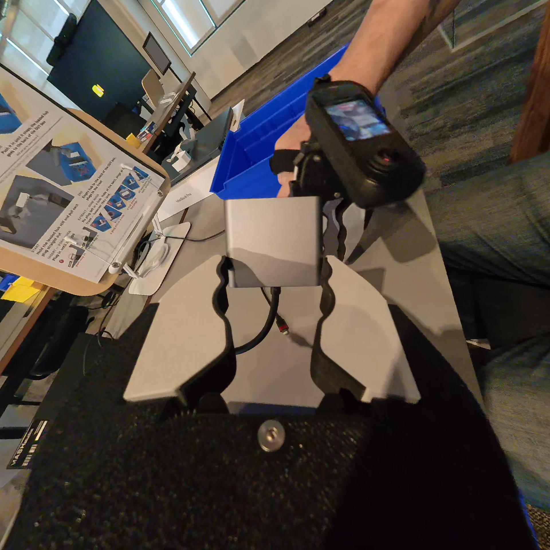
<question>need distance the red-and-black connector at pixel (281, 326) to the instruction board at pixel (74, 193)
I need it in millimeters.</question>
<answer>roughly 479 millimeters</answer>
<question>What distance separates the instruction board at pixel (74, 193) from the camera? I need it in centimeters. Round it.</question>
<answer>Estimated at 45 centimeters.</answer>
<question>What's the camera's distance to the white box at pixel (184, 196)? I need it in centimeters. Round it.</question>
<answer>The white box at pixel (184, 196) sits about 68 centimeters away.</answer>
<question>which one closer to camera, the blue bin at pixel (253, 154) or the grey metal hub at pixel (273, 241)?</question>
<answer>The grey metal hub, by the look of it.</answer>
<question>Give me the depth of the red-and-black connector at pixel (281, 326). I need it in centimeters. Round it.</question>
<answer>I'd say 31 centimeters.</answer>
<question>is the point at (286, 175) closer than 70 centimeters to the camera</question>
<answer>Yes</answer>
